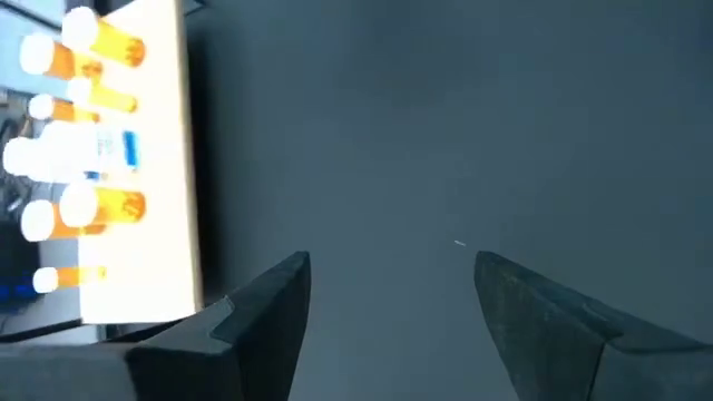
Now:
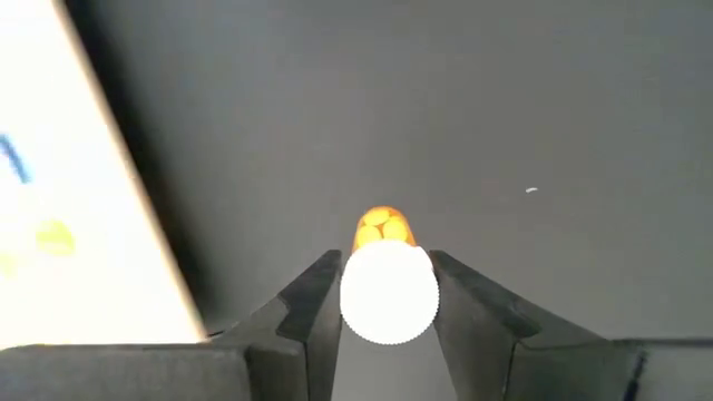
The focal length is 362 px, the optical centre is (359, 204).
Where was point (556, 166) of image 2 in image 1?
[487, 229]
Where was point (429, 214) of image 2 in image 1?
[383, 245]
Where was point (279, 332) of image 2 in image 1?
on the gripper
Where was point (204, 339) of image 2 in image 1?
[198, 297]
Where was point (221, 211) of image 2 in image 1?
[242, 209]
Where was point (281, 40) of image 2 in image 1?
[311, 98]
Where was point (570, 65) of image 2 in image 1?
[509, 151]
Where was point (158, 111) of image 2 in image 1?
[223, 131]
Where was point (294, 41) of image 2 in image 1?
[319, 100]
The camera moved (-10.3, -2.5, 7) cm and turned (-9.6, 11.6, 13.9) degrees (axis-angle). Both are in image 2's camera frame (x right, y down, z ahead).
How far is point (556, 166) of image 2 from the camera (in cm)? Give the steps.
In image 1: (487, 229)
Lens distortion: small
With the camera's turn undone = (487, 229) rotated by (9.6, -11.6, -13.9) degrees = (405, 147)
Shift in x = 405 − 556 = -151 px
Pixels from centre = 405 − 359 = 46 px
Depth = (focal length × move right − pixels from centre × move ahead) / shift = (362 × (-10.3) − 46 × 7) / (-151) = (-3728.6 − 322) / (-151) = -4050.6 / (-151) = 26.8 cm
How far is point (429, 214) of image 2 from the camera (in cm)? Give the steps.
In image 1: (383, 245)
Lens distortion: small
With the camera's turn undone = (383, 245) rotated by (9.6, -11.6, -13.9) degrees = (312, 187)
Shift in x = 312 − 429 = -117 px
Pixels from centre = 312 − 359 = -47 px
Depth = (focal length × move right − pixels from centre × move ahead) / shift = (362 × (-10.3) − (-47) × 7) / (-117) = (-3728.6 − (-329)) / (-117) = -3399.6 / (-117) = 29.1 cm
